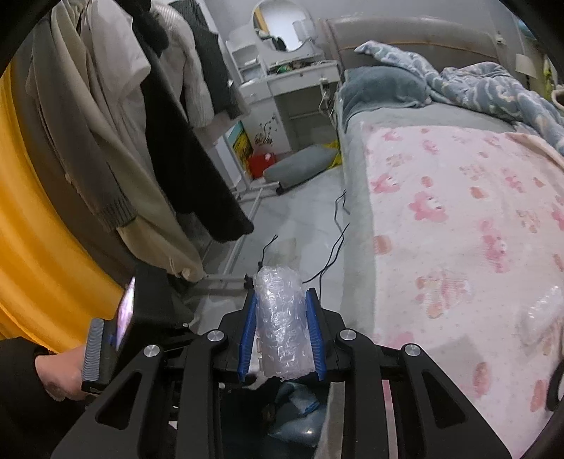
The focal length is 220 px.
Please report the distance between the lens and the point at (394, 228). I need it in inches.
9.4 inches
The point at (291, 289) or the point at (248, 83): which one is farther away from the camera?
the point at (248, 83)
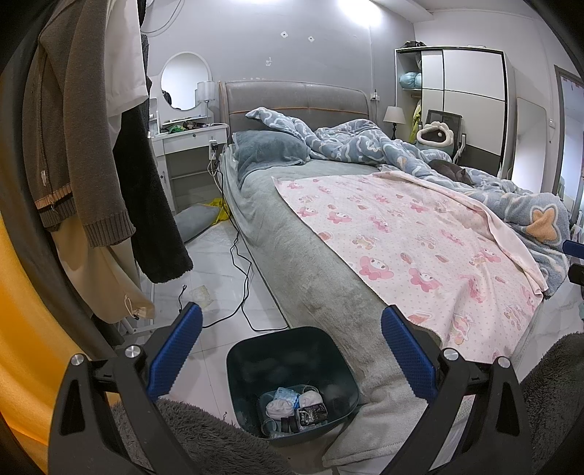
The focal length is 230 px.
Please report the distance between the lens and the point at (131, 122). I need it in inches.
15.0 inches
The point at (349, 166) or the point at (327, 411): which one is farther away from the camera?
the point at (349, 166)
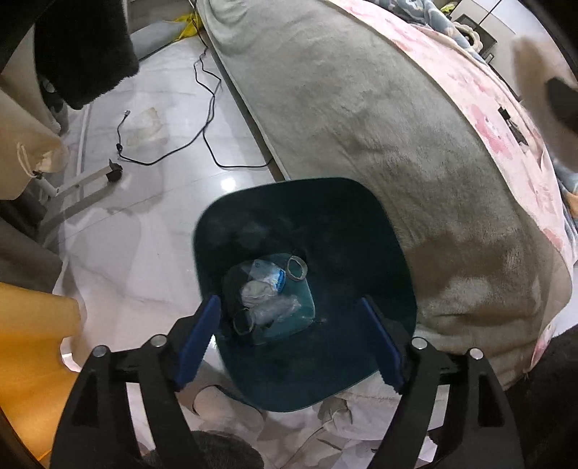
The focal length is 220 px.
Please report the distance between the lens and the point at (412, 350). I need it in inches.
2.6 inches
The point at (175, 304) or the point at (159, 84): which one is farther away from the camera?
the point at (159, 84)
